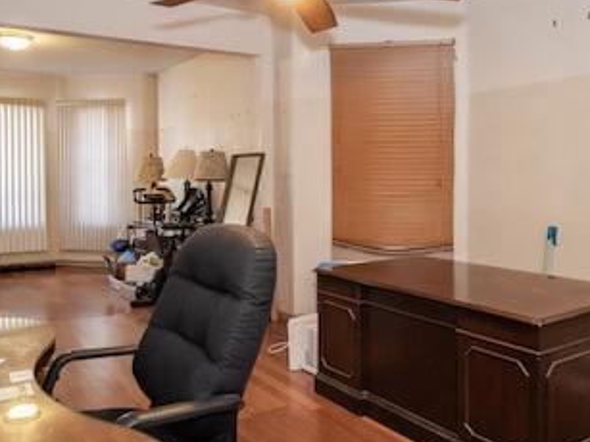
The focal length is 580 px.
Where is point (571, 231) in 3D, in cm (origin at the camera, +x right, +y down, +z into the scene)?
(189, 7, 379)

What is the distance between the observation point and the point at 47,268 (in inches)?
335

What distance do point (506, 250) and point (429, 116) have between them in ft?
4.01

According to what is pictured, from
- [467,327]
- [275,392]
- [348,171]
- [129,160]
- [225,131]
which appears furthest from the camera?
[129,160]

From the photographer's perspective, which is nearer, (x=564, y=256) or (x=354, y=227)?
(x=564, y=256)

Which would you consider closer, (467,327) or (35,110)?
(467,327)

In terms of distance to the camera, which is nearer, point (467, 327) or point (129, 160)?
point (467, 327)

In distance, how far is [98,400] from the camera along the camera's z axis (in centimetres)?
360

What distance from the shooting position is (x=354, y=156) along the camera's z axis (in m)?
4.81

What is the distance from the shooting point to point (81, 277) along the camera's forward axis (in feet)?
25.7

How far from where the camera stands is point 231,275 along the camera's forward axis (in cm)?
179

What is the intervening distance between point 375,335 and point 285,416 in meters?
0.68

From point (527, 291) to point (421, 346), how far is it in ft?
1.89

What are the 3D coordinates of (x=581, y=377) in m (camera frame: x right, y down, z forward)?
(1.20, 0.65, 2.36)

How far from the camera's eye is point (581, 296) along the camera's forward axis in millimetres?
2483

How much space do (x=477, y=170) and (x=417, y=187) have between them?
0.49 metres

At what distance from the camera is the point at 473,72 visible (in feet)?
14.5

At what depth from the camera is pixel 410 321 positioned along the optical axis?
288 cm

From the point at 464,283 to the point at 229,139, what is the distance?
3.83 metres

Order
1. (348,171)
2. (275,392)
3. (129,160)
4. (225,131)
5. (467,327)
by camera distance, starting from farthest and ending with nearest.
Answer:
(129,160) > (225,131) > (348,171) > (275,392) > (467,327)

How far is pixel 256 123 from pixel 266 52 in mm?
697

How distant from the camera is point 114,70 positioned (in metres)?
7.92

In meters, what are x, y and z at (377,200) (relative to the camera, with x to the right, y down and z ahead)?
(0.70, -0.17, 4.73)
